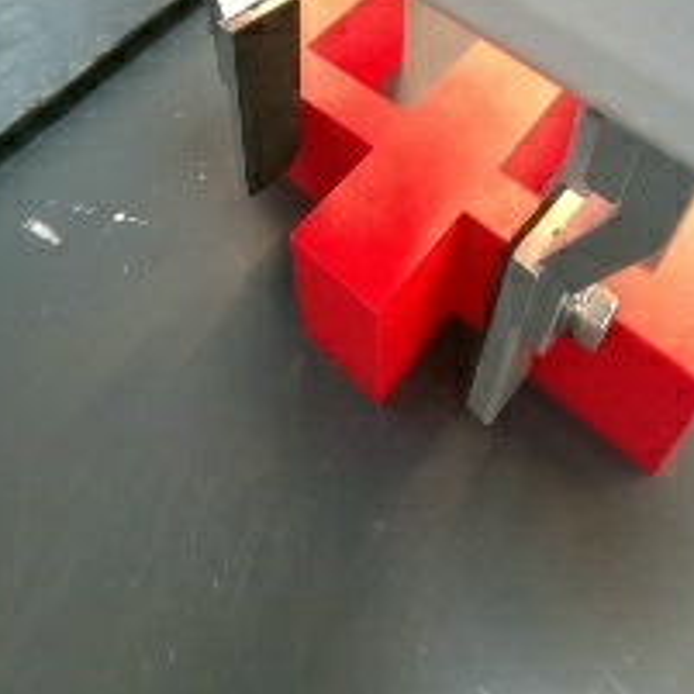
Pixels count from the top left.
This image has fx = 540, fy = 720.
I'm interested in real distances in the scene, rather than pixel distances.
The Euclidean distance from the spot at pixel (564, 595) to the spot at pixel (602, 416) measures 1.4 in.
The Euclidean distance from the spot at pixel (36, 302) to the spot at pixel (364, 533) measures 4.8 in.
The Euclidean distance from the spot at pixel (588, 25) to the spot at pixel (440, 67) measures 6.8 in.
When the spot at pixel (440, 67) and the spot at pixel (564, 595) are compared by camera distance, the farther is the spot at pixel (440, 67).
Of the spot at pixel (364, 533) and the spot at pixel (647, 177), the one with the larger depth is the spot at pixel (364, 533).
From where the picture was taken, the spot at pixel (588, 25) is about 2.3 in away.
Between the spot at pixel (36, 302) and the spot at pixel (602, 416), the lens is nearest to the spot at pixel (602, 416).
